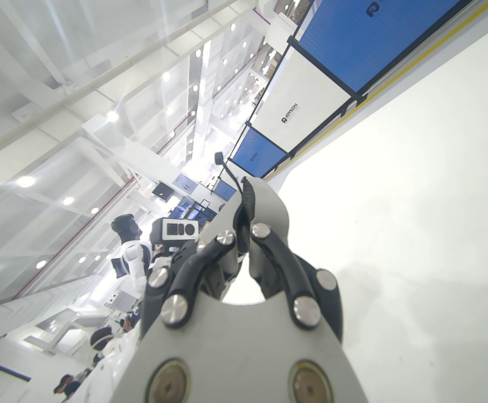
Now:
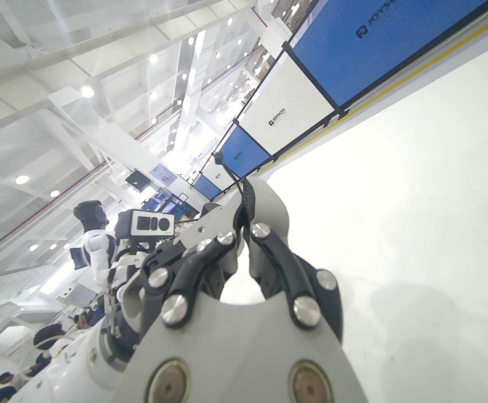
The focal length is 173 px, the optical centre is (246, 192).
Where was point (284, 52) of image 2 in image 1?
[290, 47]
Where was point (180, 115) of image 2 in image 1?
[195, 125]
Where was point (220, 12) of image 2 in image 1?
[222, 19]
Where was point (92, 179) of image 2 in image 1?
[124, 195]
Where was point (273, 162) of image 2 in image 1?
[290, 159]
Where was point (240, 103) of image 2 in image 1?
[251, 104]
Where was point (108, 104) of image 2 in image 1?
[131, 125]
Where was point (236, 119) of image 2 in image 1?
[248, 121]
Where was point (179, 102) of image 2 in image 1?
[193, 113]
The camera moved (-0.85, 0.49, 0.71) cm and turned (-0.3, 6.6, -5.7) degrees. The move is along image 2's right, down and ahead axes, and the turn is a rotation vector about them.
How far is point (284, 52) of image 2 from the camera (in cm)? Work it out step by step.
Match in image 1: (290, 47)
Lens distortion: small
Without the rotation = (290, 47) rotated by (0.3, -6.6, 5.7) degrees = (283, 53)
Shift in x = 283 - 284 = -1 px, too small to triangulate
Depth by eye ≈ 190.6 cm
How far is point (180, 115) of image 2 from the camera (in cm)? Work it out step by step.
Match in image 1: (195, 125)
Lens distortion: small
Without the rotation = (195, 125) rotated by (0.3, -6.6, 5.7) degrees = (180, 115)
Shift in x = 180 - 180 = 0 px, too small to triangulate
Depth by eye ≈ 775.2 cm
